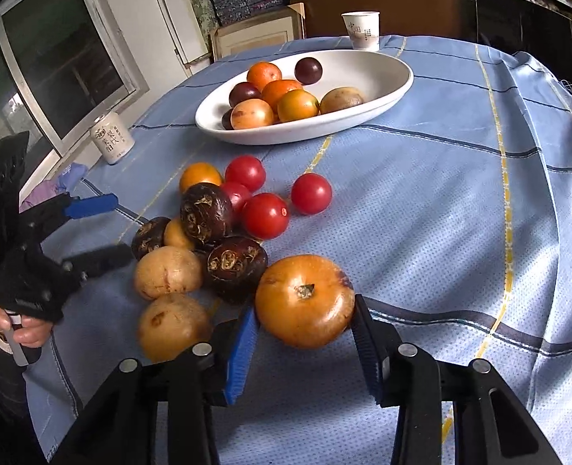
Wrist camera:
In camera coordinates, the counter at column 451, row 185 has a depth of 15.4 centimeters.
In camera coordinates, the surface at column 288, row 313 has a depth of 10.0 centimeters.
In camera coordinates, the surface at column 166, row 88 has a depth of 124.3 centimeters.
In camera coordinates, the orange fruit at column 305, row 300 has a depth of 10.0 centimeters.
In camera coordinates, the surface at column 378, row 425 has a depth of 8.6 centimeters.
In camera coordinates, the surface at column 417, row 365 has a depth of 6.2 centimeters.
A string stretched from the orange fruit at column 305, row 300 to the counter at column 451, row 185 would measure 13.7 centimeters.
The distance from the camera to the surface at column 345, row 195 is 17.6 centimeters.
